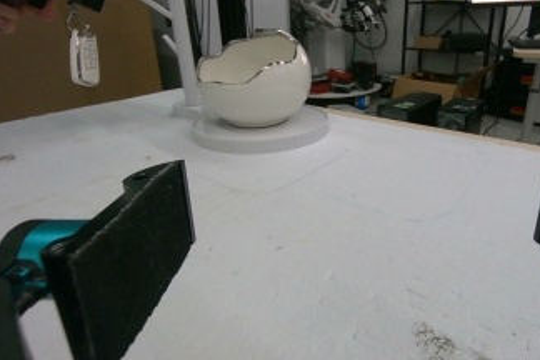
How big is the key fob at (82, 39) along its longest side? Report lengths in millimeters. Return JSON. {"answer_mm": 65}
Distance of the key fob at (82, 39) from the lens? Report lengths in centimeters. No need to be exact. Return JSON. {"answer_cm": 41}
